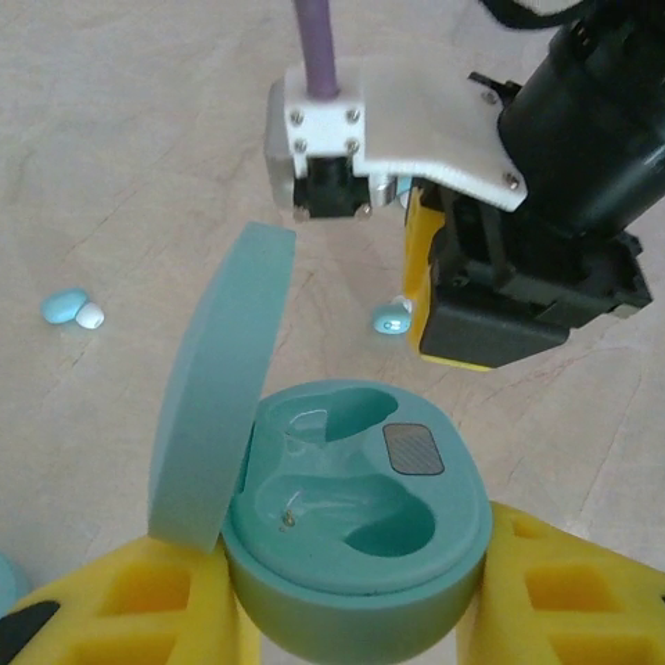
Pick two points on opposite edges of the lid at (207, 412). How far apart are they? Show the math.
Physical size ≈ 4.3 cm
Edges: (172, 542), (259, 224)
Size in the image = √((259 - 172)² + (542 - 224)²) = 330 px
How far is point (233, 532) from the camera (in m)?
0.071
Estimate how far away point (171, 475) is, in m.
0.061
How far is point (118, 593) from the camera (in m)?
0.065
